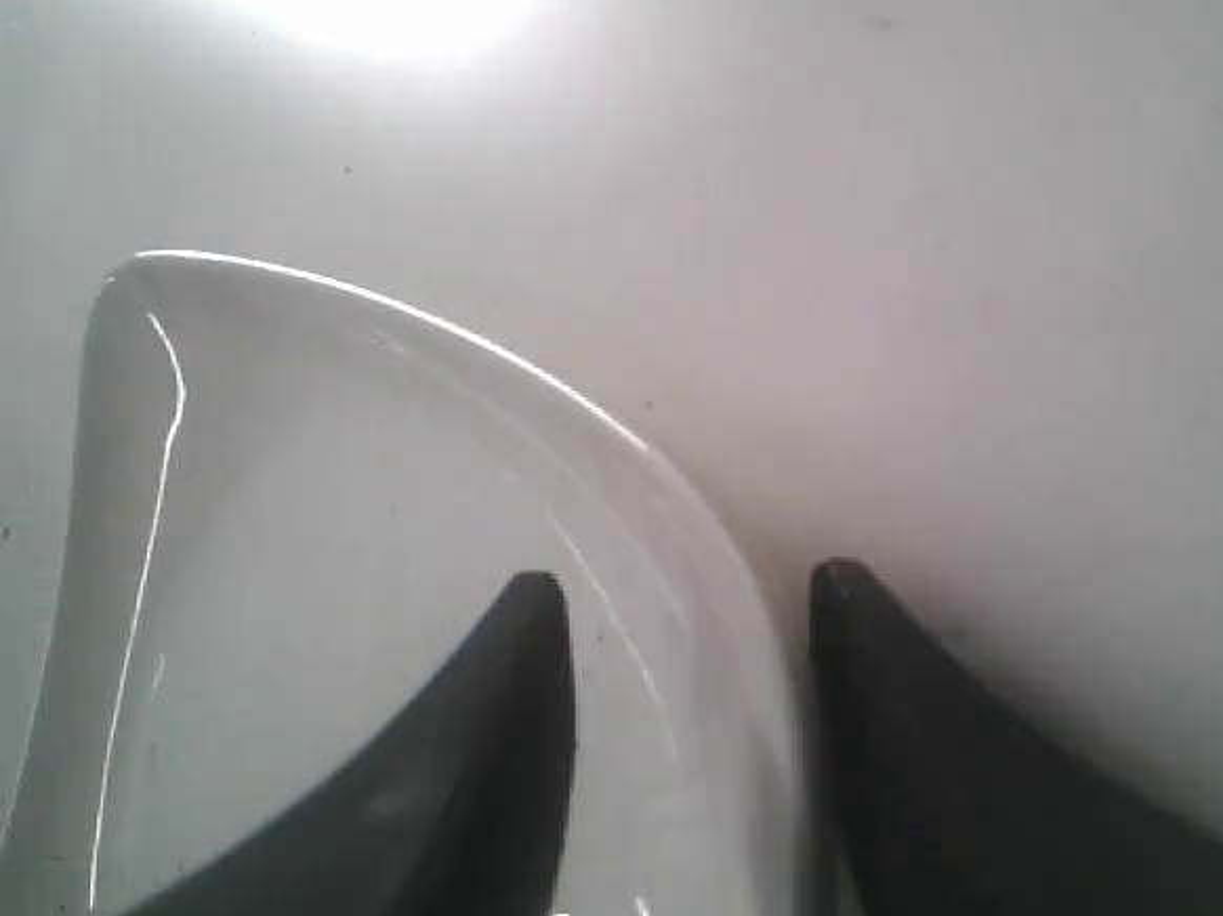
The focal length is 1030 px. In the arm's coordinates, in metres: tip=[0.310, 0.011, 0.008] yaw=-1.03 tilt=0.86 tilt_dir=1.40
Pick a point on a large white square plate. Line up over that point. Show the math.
Large white square plate: at (316, 553)
Spot straight below the gripper: (687, 698)
Offset right in the picture ≈ -0.078 m
Offset up in the picture ≈ 0.018 m
Picture right, in the arm's axes = (cos(yaw), sin(yaw)) = (cos(-1.03), sin(-1.03)) = (0.515, -0.857)
Picture up, in the arm's axes = (-sin(yaw), cos(yaw)) = (0.857, 0.515)
Move = offset right * picture right + offset up * picture up = -0.078 * (0.515, -0.857) + 0.018 * (0.857, 0.515) = (-0.025, 0.076) m
Target = tip + move = (0.310, 0.011) + (-0.025, 0.076) = (0.285, 0.087) m
Length of the move = sqrt((-0.025)^2 + 0.076^2) = 0.080 m
Lined up before the move (within 0.02 m)? 0.080 >= 0.02, so no
